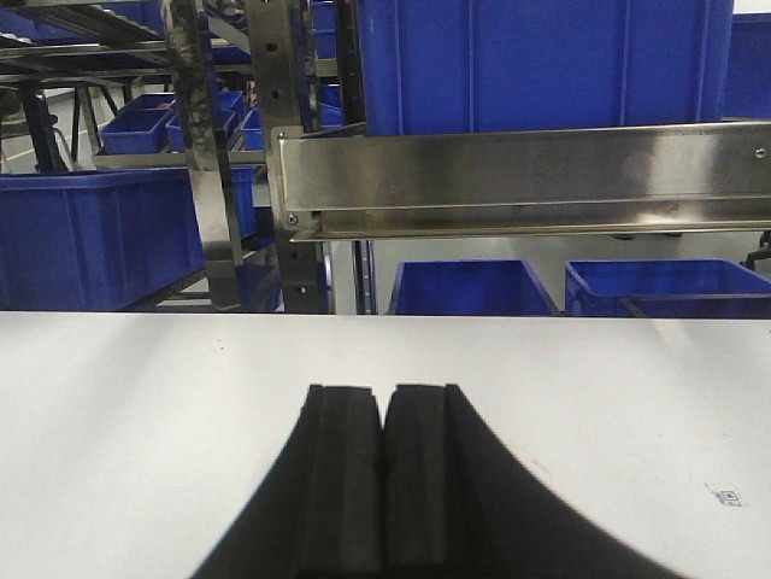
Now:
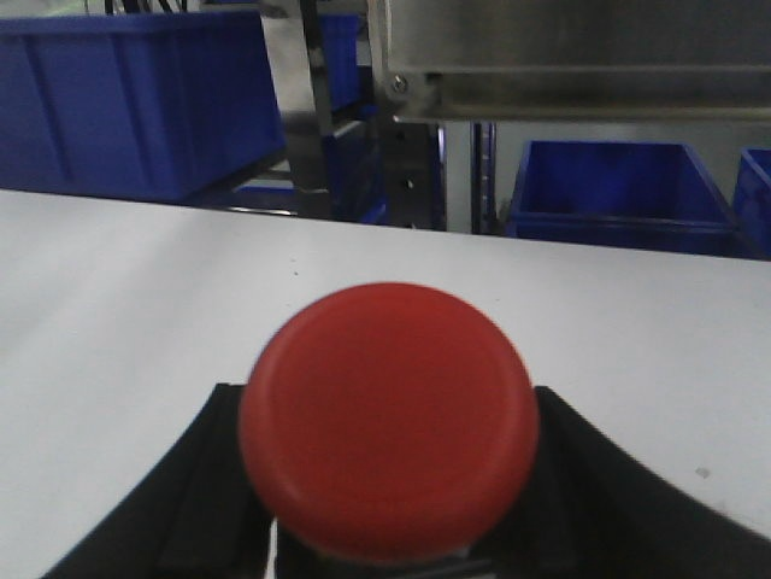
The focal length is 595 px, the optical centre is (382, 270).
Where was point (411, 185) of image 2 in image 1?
[304, 290]
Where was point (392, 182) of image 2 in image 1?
[289, 290]
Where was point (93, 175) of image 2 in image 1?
[38, 299]
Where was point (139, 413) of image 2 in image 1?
[121, 442]
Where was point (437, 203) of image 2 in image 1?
[326, 305]
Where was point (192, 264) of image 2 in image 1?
[142, 351]
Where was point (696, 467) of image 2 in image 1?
hidden
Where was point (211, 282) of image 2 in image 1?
[160, 361]
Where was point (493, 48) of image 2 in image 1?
[351, 195]
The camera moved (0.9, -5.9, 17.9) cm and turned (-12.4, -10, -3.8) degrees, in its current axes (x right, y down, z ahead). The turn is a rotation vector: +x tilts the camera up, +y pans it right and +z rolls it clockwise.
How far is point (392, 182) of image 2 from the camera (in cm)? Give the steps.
In image 1: (289, 290)
Lens distortion: small
Corrected for the turn = (289, 290) rotated by (12.4, 10, 3.8) degrees = (396, 157)
Disparity in y = 157 - 182 = -25 px
Pixels from centre = 157 - 270 = -113 px
Depth = (focal length * move down - pixels from centre * move ahead) / disparity = (595 * (-5.9) - (-113) * 17.9) / (-25) = (-3510.5 - (-2022.7)) / (-25) = -1487.8 / (-25) = 59.5 cm
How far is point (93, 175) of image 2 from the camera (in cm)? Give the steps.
In image 1: (38, 299)
Lens distortion: small
Corrected for the turn = (38, 299) rotated by (12.4, 10, 3.8) degrees = (164, 154)
Disparity in x = 164 - 93 = 71 px
Pixels from centre = 164 - 382 = -218 px
Depth = (focal length * move right - pixels from centre * move ahead) / disparity = (595 * 0.9 - (-218) * 17.9) / 71 = (535.5 - (-3902.2)) / 71 = 4437.7 / 71 = 62.5 cm
